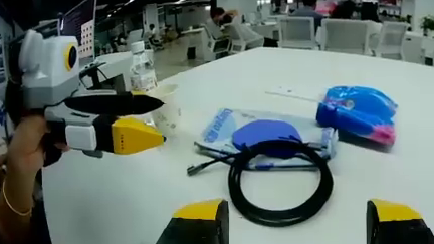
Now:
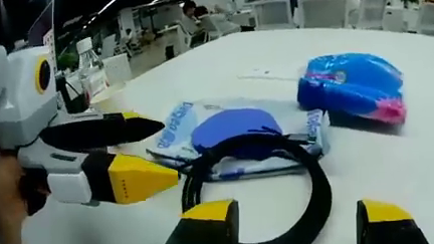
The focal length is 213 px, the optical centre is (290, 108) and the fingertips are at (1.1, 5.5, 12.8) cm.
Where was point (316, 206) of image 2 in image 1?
[322, 190]
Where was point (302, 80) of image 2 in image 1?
[321, 105]
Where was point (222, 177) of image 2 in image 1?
[257, 167]
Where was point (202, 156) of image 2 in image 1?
[242, 151]
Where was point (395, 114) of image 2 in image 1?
[387, 137]
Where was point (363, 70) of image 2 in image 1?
[367, 101]
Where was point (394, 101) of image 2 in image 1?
[387, 127]
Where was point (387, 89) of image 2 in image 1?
[383, 117]
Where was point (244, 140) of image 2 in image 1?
[274, 143]
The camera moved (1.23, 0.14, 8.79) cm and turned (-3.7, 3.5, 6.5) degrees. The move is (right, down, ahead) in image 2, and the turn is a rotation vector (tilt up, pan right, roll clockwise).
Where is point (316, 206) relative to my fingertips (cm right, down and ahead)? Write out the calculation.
Match in image 1: (322, 190)
Lens distortion: small
With the camera's turn undone = (322, 190) rotated by (3.7, -3.5, -6.5) degrees = (316, 171)
Shift in y = 171 - 206 = -35 px
Pixels from centre = 171 - 108 = 63 px
Depth = (focal length × move down - pixels from centre × move ahead) / shift = (213 × 0.14 - 63 × 8.79) / (-35) = (29.82 - 553.77) / (-35) = -523.95 / (-35) = 15.0 cm
Right of the camera ≈ 2.0 cm
Down from the camera ≈ 7.5 cm
From the fingertips = (right, down, depth) - fingertips = (2.0, 7.5, 15.0) - (1.1, 5.5, 12.8) = (0.9, 2.0, 2.2) cm
Is that point where the fingertips would close? no
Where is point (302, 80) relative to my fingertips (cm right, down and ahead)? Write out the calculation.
Match in image 1: (321, 105)
Lens distortion: small
With the camera's turn undone = (321, 105) rotated by (3.7, -3.5, -6.5) degrees = (307, 89)
Shift in y = 89 - 80 = 9 px, too small to triangulate
Estimated depth ≈ 26.2 cm
Right of the camera = (x - centre x) × depth / focal length = (302 - 290) × 26.2 / 213 = 1.5 cm
Down from the camera = (y - centre y) × depth / focal length = (80 - 108) × 26.2 / 213 = -3.4 cm
From the fingertips = (right, down, depth) - fingertips = (1.5, -3.4, 26.2) - (1.1, 5.5, 12.8) = (0.4, -8.9, 13.4) cm
Is that point where the fingertips would close? no
